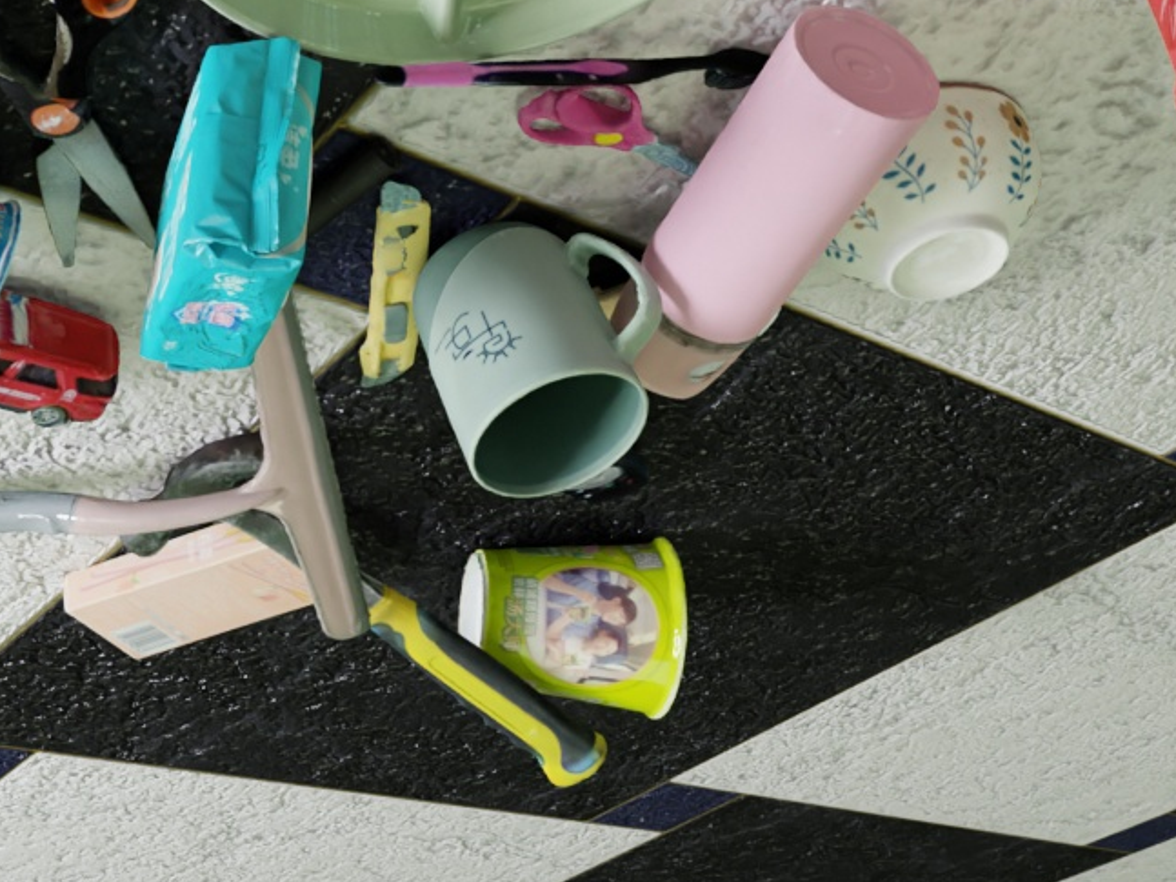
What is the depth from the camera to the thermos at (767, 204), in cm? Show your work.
Edge pixels: (898, 30), (638, 377)
Real size across the line of sight ≈ 19.0 cm
Size in pixels = √((898 - 638)² + (377 - 30)²) = 434 px
Focal length ≈ 1670 px
Distance from the camera = focal length × real size / size in pixels = 1670 × 19.0 / 434 = 73.1 cm
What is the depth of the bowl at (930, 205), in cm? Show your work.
Edge pixels: (1010, 96), (876, 289)
Real size across the line of sight ≈ 10.8 cm
Size in pixels = √((1010 - 876)² + (289 - 96)²) = 235 px
Distance from the camera = focal length × real size / size in pixels = 1670 × 10.8 / 235 = 76.7 cm
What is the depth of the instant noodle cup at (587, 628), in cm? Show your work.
Edge pixels: (457, 628), (688, 628)
Real size across the line of sight ≈ 14.3 cm
Size in pixels = 688 - 457 = 231 px
Distance from the camera = focal length × real size / size in pixels = 1670 × 14.3 / 231 = 103.4 cm
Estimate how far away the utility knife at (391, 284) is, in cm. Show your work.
Edge pixels: (409, 184), (383, 383)
Real size across the line of sight ≈ 9.6 cm
Size in pixels = √((409 - 383)² + (383 - 184)²) = 201 px
Distance from the camera = focal length × real size / size in pixels = 1670 × 9.6 / 201 = 79.8 cm
